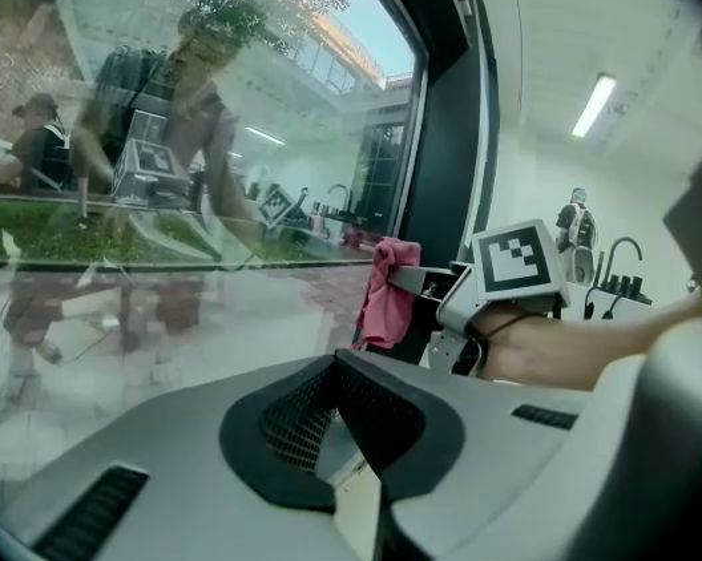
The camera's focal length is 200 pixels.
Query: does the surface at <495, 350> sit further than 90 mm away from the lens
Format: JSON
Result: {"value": true}
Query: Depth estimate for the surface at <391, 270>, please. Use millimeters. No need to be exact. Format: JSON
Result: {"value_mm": 262}
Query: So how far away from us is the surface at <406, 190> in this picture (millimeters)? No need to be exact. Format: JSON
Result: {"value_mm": 309}
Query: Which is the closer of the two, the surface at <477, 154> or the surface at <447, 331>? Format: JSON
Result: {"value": "surface at <447, 331>"}
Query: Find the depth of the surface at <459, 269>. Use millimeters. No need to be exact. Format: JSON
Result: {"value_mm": 179}
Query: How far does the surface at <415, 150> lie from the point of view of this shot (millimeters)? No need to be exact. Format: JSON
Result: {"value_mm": 289}
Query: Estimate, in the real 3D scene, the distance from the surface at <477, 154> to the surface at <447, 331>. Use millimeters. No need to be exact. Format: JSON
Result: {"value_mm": 262}
